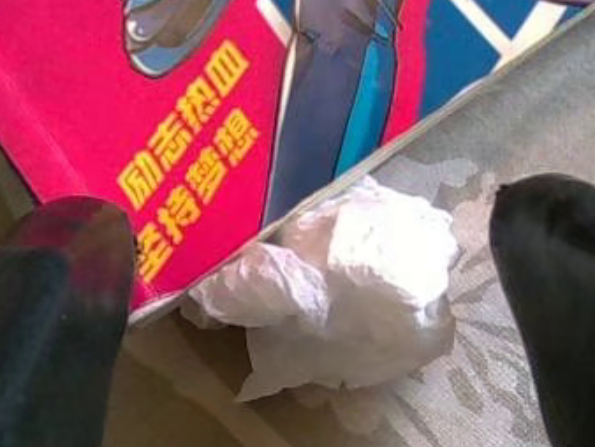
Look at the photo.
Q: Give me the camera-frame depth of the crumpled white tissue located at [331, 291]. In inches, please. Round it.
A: 4
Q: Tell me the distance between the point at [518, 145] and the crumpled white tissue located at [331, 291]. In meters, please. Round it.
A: 0.04
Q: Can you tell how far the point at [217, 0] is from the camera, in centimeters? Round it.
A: 11
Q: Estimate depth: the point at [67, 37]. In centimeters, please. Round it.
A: 11
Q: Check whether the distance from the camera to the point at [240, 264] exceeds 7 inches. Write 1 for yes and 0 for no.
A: 0
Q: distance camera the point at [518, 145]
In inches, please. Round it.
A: 5
